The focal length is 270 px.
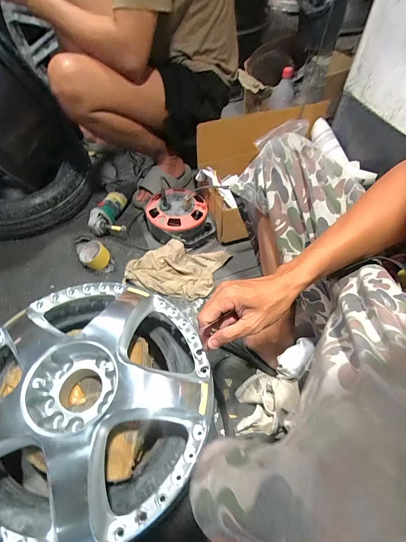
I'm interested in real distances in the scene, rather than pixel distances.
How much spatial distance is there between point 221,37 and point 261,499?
1.041m

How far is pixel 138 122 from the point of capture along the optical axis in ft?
2.897

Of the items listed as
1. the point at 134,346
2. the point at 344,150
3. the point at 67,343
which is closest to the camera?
the point at 67,343

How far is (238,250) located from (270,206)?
0.437m

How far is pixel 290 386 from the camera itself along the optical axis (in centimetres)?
58.1

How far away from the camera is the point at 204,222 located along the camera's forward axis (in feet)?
3.047

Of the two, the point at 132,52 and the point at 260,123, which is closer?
the point at 132,52

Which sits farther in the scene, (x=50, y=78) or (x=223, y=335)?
(x=50, y=78)

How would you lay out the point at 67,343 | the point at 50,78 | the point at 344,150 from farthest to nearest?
the point at 344,150, the point at 50,78, the point at 67,343

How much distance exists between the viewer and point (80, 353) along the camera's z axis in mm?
455

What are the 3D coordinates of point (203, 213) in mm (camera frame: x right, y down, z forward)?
(-3, -171, 944)

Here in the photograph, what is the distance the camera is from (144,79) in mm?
835

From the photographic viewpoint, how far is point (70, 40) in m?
0.817

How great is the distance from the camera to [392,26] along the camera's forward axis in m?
0.744

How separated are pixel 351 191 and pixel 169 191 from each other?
0.652m

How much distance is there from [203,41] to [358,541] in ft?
3.369

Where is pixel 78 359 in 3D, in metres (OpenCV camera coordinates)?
(-0.221, 0.163, 0.453)

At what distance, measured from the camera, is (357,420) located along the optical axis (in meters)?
0.146

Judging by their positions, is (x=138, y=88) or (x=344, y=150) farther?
(x=344, y=150)

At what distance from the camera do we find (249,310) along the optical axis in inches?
13.81

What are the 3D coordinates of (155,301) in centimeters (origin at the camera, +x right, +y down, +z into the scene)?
(-9.7, 6.9, 53.1)

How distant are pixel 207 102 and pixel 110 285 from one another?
687 mm

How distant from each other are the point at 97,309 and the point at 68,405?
0.233 m
